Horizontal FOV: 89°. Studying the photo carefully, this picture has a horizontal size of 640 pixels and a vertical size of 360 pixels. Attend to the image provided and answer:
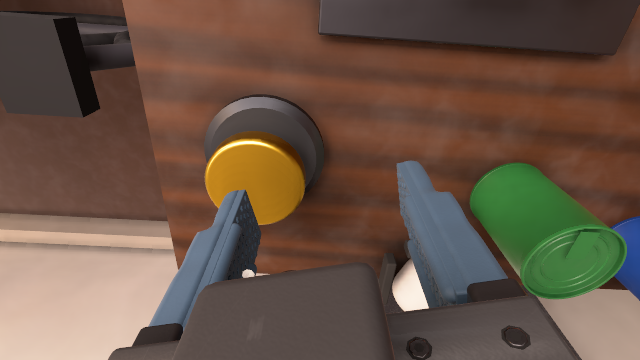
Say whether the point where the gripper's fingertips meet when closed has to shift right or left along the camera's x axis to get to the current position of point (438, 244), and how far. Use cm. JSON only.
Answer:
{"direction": "right", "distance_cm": 3.4}

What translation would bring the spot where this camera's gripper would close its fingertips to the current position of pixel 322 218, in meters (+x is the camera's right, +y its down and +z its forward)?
(0.000, 0.029, 0.168)

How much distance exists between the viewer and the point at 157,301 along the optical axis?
1.086m

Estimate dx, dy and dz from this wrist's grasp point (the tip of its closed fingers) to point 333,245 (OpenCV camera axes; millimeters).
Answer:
(12, 59, 185)

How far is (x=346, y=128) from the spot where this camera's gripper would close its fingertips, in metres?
0.134

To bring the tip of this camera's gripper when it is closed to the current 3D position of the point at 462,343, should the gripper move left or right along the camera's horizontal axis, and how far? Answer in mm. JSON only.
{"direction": "right", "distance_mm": 25}

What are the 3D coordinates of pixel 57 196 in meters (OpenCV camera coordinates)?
(-1.038, 0.065, 1.282)

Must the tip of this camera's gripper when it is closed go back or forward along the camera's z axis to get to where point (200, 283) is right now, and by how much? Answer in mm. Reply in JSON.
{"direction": "back", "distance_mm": 54}

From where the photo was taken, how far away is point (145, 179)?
49.02 inches

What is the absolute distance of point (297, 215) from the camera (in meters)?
0.324

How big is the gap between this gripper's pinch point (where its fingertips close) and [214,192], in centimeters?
11.5

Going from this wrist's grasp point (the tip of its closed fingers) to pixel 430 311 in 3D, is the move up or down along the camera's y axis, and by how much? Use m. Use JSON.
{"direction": "down", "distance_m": 0.018}

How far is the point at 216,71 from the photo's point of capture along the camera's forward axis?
0.255 metres

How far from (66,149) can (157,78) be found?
122.0 cm

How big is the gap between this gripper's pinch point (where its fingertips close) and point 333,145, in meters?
0.135

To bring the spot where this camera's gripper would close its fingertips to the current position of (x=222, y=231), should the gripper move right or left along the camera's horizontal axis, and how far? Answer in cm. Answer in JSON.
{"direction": "left", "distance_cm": 4.1}

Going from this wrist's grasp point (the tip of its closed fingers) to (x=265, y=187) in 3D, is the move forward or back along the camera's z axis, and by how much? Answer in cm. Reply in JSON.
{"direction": "forward", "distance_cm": 8.0}

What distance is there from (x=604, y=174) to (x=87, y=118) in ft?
4.481

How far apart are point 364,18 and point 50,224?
1.547m

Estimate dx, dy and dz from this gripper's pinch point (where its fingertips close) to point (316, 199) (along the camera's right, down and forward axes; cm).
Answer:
(-0.6, 0.9, 15.7)
